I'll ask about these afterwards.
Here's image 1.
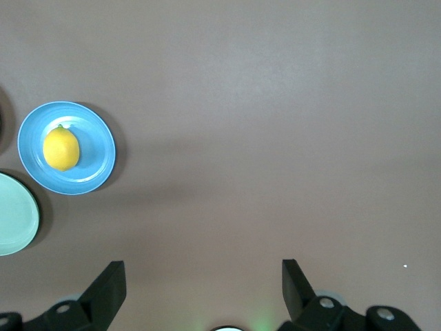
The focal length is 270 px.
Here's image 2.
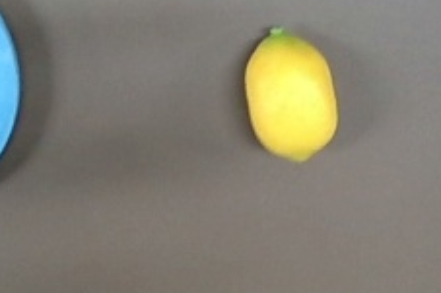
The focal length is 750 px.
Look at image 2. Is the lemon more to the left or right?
right
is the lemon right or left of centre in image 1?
left
